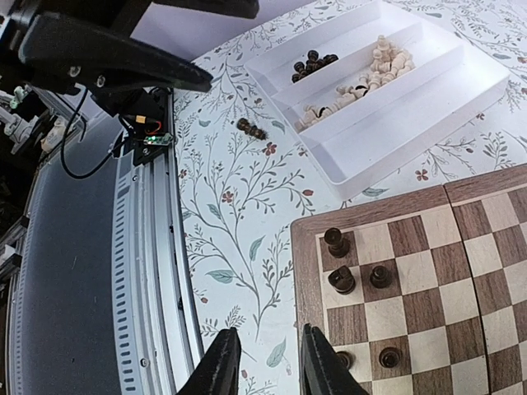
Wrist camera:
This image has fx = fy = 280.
What's the left/right, up/down, in/out move that gets the jaws onto the white tray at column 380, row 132 (m)? Roughly is fine. Reply in plain English.
In the end effector's own frame, reaching the white tray takes a move of 0.13 m to the right, 0.03 m up and 0.23 m forward.
Left or right of the gripper: the chessboard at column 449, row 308? Reply in plain English.
To bring the tool in line with the chessboard, nudge it right.
How much does the wrist need to advance for the fingertips to be even with the chessboard (m)? Roughly is fine. Reply in plain English.
Counting only the direction the gripper points, the chessboard is ahead of the jaw tips by 0.05 m.
